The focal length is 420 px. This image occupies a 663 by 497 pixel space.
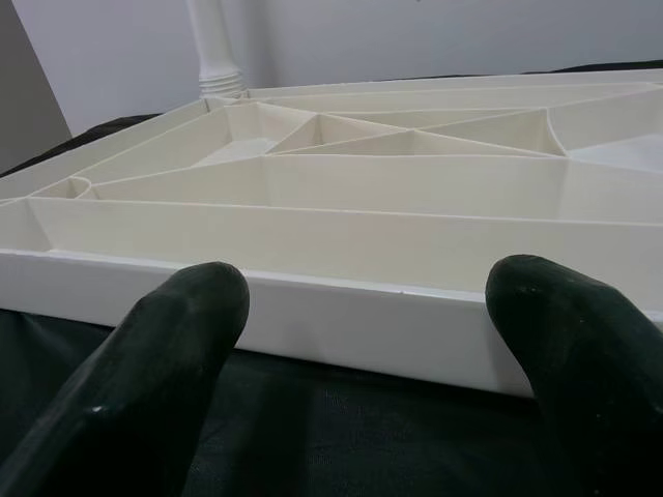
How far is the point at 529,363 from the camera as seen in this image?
0.282ft

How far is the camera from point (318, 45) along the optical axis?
0.558m

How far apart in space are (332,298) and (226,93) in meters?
0.371

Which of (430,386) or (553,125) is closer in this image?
(430,386)

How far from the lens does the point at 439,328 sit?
12.5 centimetres

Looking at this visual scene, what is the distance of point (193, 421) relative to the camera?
71 mm

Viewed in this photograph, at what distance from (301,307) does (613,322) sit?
9.5 centimetres

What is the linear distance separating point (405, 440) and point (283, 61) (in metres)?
0.555

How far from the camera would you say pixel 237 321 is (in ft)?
0.312

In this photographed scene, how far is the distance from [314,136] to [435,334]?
22.6 cm

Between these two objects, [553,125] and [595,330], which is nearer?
[595,330]

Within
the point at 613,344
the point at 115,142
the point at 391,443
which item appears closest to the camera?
the point at 613,344

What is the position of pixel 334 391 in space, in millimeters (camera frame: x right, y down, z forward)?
(0, 49, 142)

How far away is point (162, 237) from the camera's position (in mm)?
208

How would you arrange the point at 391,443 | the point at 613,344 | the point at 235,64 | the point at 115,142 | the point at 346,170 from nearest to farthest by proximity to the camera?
1. the point at 613,344
2. the point at 391,443
3. the point at 346,170
4. the point at 115,142
5. the point at 235,64

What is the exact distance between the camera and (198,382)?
2.83 inches

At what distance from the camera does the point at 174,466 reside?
6.5cm

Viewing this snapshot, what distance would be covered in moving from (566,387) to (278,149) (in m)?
0.228

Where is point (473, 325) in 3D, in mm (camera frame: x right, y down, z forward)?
(40, 22, 121)

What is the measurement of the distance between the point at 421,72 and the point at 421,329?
0.520 meters

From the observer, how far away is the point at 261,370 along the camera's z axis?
0.154 metres

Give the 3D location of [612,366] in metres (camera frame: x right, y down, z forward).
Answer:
(0.041, 0.017, 0.061)

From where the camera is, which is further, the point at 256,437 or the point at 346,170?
the point at 346,170
